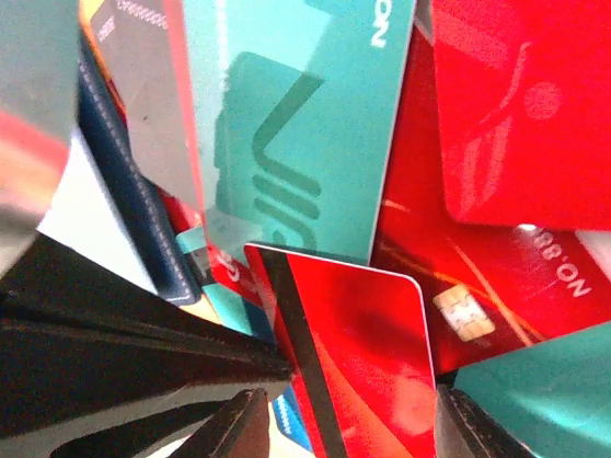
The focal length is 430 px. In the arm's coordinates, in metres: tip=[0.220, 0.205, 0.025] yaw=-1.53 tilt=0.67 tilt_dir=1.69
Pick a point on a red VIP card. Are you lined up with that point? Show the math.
Red VIP card: pixel (571, 103)
Spot straight below the gripper: (384, 378)
Error right in the picture ≈ 0.029 m
Error up in the picture ≈ 0.066 m
Picture right, in the arm's axes = (cos(yaw), sin(yaw)) = (cos(-1.53), sin(-1.53)) = (0.041, -0.999)
Picture up, in the arm's axes = (-sin(yaw), cos(yaw)) = (0.999, 0.041)
Move = error right * picture right + error up * picture up = 0.029 * (0.041, -0.999) + 0.066 * (0.999, 0.041) = (0.067, -0.026) m
Goal = tip + move = (0.220, 0.205) + (0.067, -0.026) = (0.287, 0.179) m
Length of the move = sqrt(0.067^2 + (-0.026)^2) = 0.072 m
Lined up (within 0.02 m)? 0.072 >= 0.02, so no
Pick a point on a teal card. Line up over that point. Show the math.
Teal card: pixel (298, 77)
Spot straight below the gripper: (384, 378)
Error right in the picture ≈ -0.020 m
Error up in the picture ≈ 0.067 m
Picture right, in the arm's axes = (cos(yaw), sin(yaw)) = (cos(-1.53), sin(-1.53)) = (0.041, -0.999)
Picture up, in the arm's axes = (-sin(yaw), cos(yaw)) = (0.999, 0.041)
Move = error right * picture right + error up * picture up = -0.020 * (0.041, -0.999) + 0.067 * (0.999, 0.041) = (0.066, 0.023) m
Goal = tip + move = (0.220, 0.205) + (0.066, 0.023) = (0.286, 0.228) m
Length of the move = sqrt(0.066^2 + 0.023^2) = 0.070 m
Lined up before the move (within 0.02 m)? 0.070 >= 0.02, so no
